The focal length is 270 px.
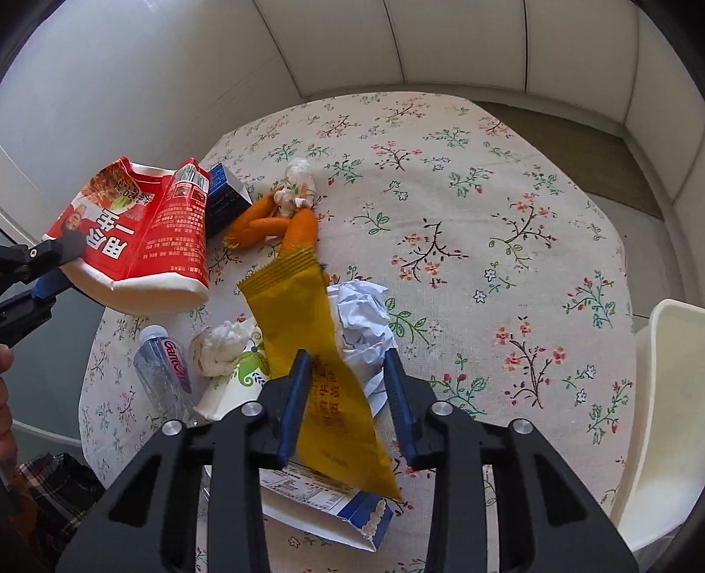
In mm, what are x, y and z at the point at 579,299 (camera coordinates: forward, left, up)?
(144, -169, -6)

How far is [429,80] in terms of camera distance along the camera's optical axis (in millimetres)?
656

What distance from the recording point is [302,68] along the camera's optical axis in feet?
2.367

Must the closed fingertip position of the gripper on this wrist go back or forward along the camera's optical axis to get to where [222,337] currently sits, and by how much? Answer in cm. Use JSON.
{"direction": "forward", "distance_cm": 2.1}

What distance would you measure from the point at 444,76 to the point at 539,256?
815 mm

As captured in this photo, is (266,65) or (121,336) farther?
(266,65)

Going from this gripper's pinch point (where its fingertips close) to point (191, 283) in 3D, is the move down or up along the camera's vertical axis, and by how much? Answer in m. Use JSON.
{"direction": "up", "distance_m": 0.041}

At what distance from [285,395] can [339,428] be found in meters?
0.037

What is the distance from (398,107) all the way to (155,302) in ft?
1.143

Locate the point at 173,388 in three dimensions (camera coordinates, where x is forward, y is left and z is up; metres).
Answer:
(0.166, 0.132, -0.074)

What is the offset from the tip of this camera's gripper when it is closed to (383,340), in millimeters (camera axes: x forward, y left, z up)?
(-8, -15, 15)

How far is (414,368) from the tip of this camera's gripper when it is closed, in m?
0.056

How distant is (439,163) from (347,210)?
98mm

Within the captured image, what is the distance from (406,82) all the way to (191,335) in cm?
93.9

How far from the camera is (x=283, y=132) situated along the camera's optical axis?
33.3cm

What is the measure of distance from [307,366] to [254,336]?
0.058 metres

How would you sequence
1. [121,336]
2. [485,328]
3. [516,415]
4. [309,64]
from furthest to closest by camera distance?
[309,64], [121,336], [485,328], [516,415]

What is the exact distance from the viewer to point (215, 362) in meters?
0.154

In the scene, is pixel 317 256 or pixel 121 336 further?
pixel 121 336

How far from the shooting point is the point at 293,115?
347 mm

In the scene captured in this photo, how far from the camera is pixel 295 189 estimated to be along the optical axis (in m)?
0.235

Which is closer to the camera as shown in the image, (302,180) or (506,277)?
(506,277)

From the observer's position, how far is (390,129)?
0.275m

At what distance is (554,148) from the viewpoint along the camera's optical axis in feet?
1.700

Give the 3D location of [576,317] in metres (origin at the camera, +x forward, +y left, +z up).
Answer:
(0.141, -0.162, -0.018)

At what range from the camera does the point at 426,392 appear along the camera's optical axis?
3.40 inches

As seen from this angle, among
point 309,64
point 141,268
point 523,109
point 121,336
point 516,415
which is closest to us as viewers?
point 141,268
